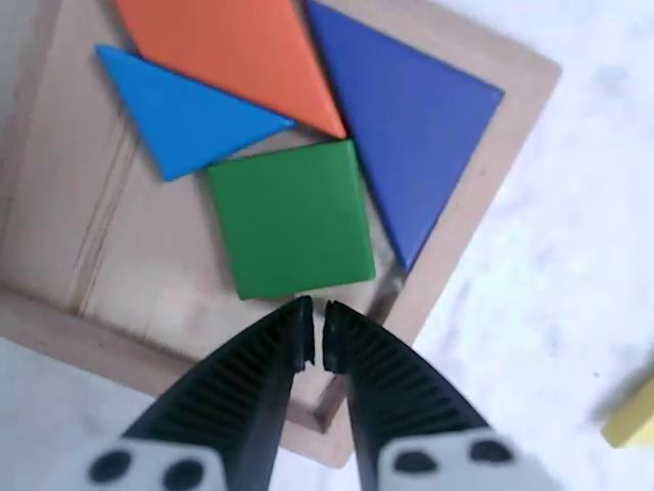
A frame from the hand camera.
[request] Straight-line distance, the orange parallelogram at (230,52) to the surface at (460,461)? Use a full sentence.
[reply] The Euclidean distance from the orange parallelogram at (230,52) to the surface at (460,461) measures 4 in.
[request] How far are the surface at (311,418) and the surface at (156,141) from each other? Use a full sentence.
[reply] The surface at (156,141) lies at a distance from the surface at (311,418) of about 3 in.
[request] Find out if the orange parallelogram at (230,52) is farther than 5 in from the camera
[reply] no
